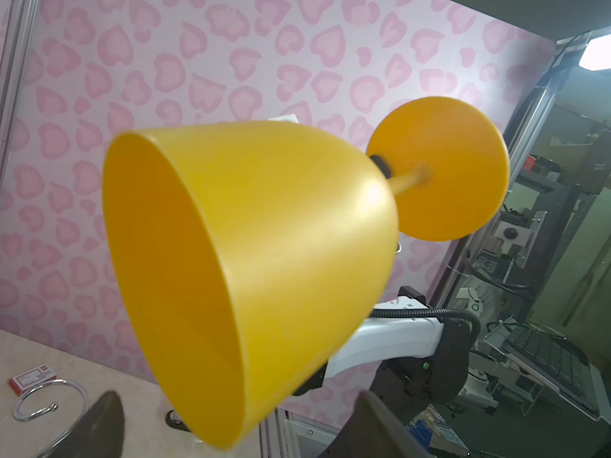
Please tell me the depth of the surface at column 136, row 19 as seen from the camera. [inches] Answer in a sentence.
The surface at column 136, row 19 has a depth from the camera of 24.1 in.
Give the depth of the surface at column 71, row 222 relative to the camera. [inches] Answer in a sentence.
From the lens, the surface at column 71, row 222 is about 26.4 in away.
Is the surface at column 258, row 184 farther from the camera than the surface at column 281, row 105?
no
